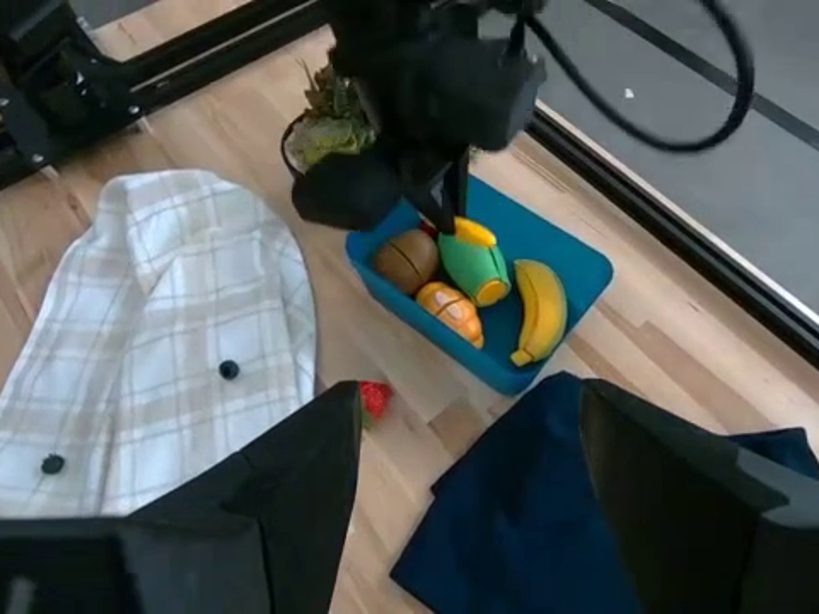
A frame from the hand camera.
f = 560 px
Input: Tell me the x, y, z offset in mm from the gripper's fingertips to the yellow toy banana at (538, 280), along camera axes x right, y down, z forward.
Output: [82, -41, 351]
